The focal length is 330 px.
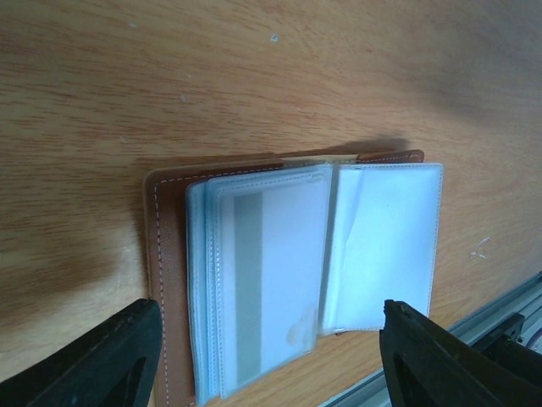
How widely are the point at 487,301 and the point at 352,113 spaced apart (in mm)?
341

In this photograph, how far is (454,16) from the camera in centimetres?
19.5

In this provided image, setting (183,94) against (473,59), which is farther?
(473,59)

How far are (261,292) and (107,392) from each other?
75 mm

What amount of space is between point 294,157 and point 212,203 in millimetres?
49

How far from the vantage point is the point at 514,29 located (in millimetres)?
247

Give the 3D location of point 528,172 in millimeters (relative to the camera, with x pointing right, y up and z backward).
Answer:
(281, 31, -354)

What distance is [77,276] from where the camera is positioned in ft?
0.34

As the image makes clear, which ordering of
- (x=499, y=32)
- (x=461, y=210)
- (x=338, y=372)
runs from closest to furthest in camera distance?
(x=338, y=372) < (x=499, y=32) < (x=461, y=210)

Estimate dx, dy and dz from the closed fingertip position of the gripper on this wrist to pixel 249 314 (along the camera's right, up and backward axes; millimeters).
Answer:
(-8, -13, -41)

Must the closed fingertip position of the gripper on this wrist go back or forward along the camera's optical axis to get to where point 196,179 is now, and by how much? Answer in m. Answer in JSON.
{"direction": "forward", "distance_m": 0.017}

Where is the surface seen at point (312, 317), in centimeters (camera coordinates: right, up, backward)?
(2.2, -5.7, -16.3)

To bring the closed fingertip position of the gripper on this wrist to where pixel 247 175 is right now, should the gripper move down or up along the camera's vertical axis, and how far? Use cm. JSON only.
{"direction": "up", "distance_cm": 4.3}

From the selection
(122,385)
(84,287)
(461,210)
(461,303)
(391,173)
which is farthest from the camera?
(461,303)

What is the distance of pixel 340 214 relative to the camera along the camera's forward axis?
15.9 centimetres

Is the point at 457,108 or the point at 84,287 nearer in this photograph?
the point at 84,287

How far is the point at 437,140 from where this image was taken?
21.8 cm

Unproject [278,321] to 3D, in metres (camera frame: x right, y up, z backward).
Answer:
(0.004, -0.054, -0.149)

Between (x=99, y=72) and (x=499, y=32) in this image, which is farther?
(x=499, y=32)

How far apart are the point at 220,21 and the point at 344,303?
14.3 cm

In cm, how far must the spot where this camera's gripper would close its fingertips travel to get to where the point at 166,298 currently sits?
4.4

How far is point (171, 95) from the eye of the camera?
4.21 inches

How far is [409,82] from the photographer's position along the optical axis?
0.18 m

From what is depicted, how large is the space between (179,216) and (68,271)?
0.04 m

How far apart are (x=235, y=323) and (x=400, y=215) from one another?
0.10 m

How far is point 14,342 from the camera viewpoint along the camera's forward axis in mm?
97

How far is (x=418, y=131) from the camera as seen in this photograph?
20.1 cm
